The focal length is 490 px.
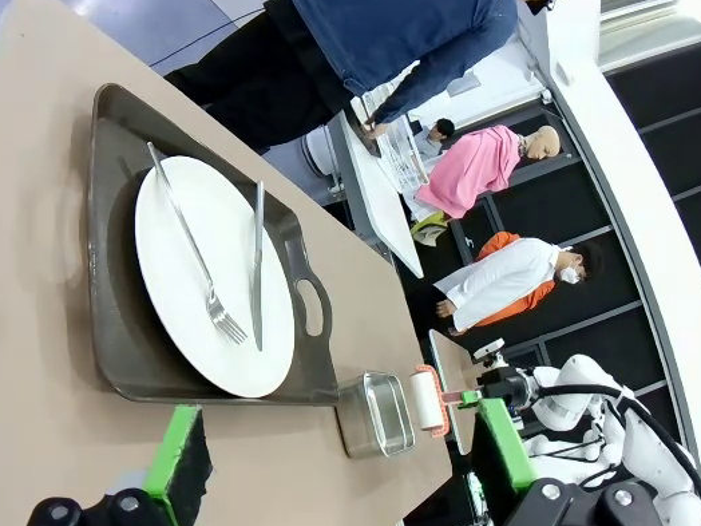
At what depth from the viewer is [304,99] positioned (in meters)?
1.220

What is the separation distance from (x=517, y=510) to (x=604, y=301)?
470.4 centimetres

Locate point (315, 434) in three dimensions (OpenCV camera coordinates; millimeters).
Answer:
(-43, 210, 569)

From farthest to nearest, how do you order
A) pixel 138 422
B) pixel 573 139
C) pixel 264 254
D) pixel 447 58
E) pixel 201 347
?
pixel 573 139 → pixel 447 58 → pixel 264 254 → pixel 201 347 → pixel 138 422

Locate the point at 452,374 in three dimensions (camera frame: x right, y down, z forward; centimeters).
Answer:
(51.6, 55.3, 235.7)

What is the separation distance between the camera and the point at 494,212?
4703mm

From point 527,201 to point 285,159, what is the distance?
2784mm

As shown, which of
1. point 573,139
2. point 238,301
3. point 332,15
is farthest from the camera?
point 573,139

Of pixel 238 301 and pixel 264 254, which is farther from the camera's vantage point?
pixel 264 254

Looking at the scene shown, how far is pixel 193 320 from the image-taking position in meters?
0.408

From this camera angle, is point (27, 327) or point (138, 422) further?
point (138, 422)

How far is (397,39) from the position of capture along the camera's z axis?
44.63 inches

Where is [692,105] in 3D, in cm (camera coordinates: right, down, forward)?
(324.6, -151.9, 363.7)

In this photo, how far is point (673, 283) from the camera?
3571mm

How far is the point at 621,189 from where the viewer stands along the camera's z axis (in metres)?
3.891

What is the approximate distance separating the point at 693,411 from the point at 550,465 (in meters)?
2.520

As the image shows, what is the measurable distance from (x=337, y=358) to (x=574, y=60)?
451.0cm

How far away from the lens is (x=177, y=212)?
43.0 cm

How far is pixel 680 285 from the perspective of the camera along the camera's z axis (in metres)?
3.543

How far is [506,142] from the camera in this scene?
2581 mm

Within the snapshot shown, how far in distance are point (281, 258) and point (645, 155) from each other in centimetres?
433.8

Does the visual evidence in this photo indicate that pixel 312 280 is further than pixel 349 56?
No

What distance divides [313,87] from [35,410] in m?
1.105
